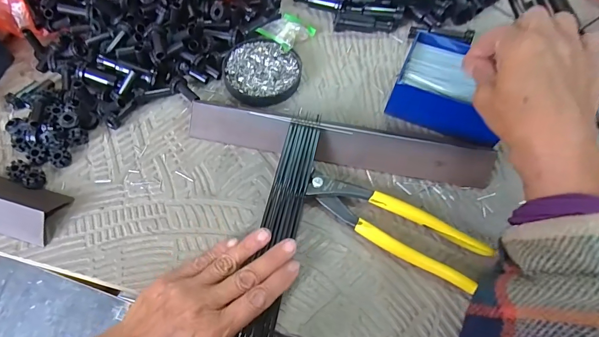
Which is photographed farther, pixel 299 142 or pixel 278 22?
pixel 278 22

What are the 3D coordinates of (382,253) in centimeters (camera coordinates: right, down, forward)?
(6.9, 7.2, 31.0)

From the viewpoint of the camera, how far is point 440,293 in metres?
0.296

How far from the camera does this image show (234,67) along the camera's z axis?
392 mm

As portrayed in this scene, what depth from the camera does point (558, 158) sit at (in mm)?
245

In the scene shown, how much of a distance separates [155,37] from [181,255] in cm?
23.2

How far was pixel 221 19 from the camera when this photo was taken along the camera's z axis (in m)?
0.405

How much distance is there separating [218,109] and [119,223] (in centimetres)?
14.3

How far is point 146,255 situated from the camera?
0.964 feet

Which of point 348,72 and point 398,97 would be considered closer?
point 398,97

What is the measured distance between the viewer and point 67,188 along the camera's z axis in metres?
0.317

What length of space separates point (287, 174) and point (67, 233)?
20.5 cm

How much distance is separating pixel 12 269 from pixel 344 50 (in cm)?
126.3

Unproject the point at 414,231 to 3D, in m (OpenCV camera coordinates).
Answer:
(0.099, 0.056, 0.324)

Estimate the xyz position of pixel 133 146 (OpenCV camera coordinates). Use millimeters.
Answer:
(-170, -23, 348)

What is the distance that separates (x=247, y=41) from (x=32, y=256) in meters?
0.307

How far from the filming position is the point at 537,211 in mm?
249

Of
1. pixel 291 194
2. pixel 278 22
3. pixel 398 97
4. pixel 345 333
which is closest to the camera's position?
pixel 345 333

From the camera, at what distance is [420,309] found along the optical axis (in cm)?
29.1

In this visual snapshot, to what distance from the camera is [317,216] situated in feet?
1.060

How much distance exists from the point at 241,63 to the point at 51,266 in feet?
0.904

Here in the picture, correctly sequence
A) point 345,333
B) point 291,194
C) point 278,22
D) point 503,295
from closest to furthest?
point 503,295
point 345,333
point 291,194
point 278,22
